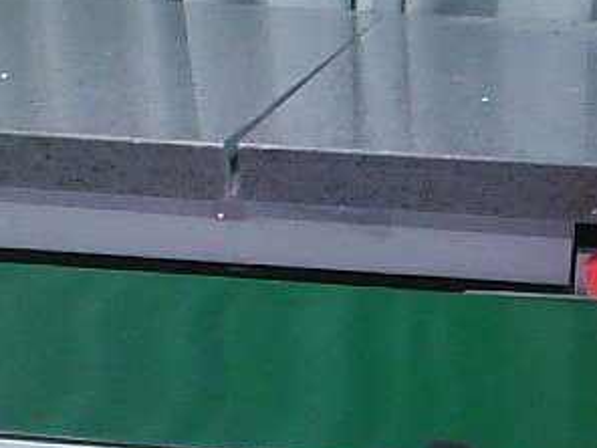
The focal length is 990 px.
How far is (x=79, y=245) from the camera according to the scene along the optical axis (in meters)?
0.702

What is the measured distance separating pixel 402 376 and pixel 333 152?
0.246 m

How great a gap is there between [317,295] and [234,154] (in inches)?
7.32

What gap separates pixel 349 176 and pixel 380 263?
68 mm

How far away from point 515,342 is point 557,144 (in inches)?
9.55

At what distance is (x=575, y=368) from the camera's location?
1.326 ft

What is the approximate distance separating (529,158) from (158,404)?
1.010 ft

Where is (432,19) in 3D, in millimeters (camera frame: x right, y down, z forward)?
(158, -242, 1172)

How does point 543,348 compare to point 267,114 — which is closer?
point 543,348

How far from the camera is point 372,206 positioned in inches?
24.95

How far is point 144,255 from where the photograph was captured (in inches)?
27.41

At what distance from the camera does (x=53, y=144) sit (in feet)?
2.178

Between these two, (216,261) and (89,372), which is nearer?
(89,372)

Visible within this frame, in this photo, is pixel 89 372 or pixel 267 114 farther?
pixel 267 114

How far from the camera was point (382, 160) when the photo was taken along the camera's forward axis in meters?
0.618

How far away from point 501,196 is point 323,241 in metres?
0.124

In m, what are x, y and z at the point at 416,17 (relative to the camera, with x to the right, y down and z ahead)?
(0.141, -0.247, 1.187)

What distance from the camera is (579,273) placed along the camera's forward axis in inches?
24.48

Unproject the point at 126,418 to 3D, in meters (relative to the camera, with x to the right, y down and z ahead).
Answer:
(-0.064, 0.073, 0.382)

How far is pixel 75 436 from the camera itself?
37.1cm

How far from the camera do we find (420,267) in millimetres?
653
